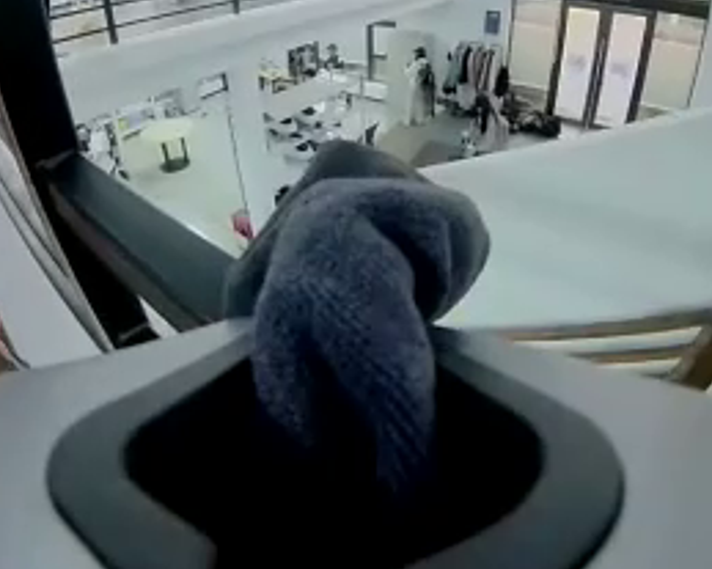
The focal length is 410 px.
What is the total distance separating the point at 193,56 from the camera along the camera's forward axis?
2750 mm

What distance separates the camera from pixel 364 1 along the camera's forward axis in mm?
4044

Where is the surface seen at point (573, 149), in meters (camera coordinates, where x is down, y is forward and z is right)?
(-0.461, 1.428, 0.838)

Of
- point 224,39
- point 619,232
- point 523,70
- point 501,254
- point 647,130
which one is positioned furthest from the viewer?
point 523,70

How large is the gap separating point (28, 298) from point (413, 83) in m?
7.465

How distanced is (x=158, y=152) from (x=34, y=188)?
25.658 ft

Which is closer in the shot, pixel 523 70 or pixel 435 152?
pixel 435 152

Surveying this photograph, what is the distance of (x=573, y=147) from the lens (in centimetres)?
142.4

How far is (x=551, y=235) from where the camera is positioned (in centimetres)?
171.2

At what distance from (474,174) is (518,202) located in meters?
0.224

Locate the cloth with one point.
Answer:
[358,268]

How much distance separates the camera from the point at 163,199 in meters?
6.035

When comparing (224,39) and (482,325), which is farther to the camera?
(224,39)

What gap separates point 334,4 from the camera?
3.723m

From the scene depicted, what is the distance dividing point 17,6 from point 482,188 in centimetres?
179.2

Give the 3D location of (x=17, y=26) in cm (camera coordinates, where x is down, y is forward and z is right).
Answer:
(-13.0, 16.6, -20.1)

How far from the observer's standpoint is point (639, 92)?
5.822 metres

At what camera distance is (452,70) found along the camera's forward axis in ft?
22.392
